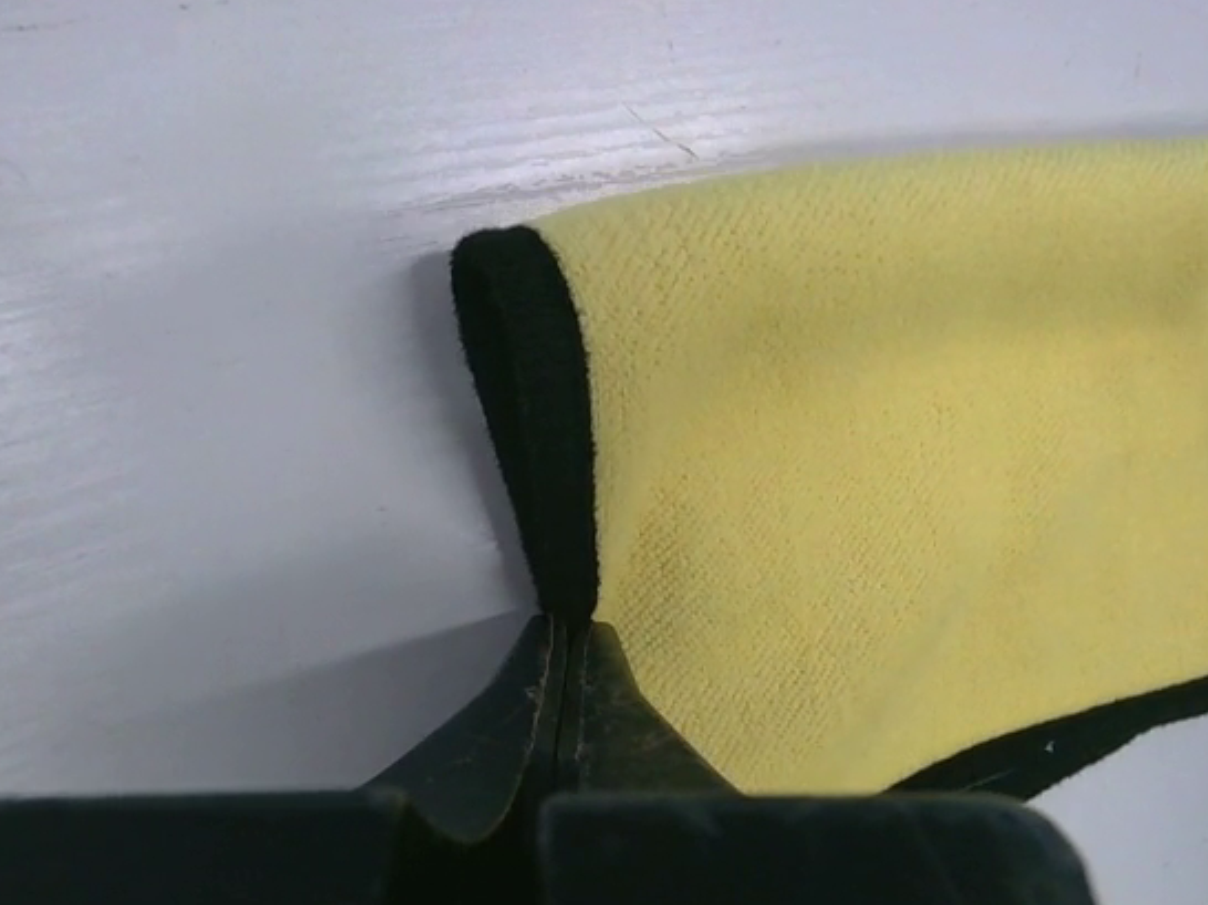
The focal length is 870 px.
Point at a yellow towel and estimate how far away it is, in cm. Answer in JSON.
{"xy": [928, 441], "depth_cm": 16.2}
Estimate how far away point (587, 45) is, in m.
0.131
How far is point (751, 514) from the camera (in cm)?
15.0
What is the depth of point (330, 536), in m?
0.132
